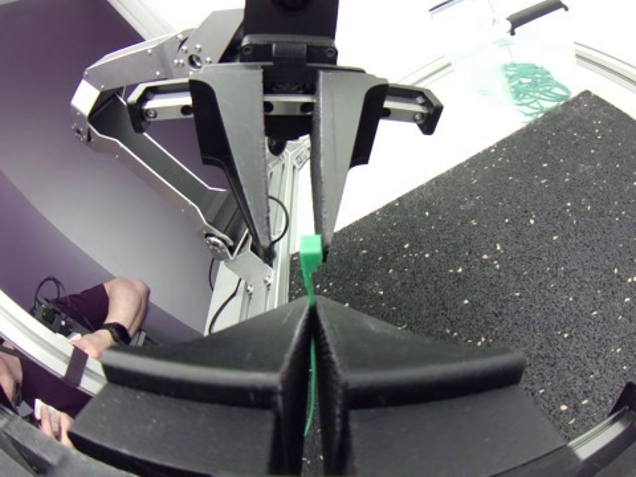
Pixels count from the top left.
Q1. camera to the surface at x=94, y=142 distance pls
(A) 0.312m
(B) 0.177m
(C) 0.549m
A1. A

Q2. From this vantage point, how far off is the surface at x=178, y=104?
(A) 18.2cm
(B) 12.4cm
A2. B

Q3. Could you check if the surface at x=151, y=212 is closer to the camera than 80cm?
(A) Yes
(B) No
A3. B

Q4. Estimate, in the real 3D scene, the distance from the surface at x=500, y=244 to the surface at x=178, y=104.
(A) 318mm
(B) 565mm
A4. A

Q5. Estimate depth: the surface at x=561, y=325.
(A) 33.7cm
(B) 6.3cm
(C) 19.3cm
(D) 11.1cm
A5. C

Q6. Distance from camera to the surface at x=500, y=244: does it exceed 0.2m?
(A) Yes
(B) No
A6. A

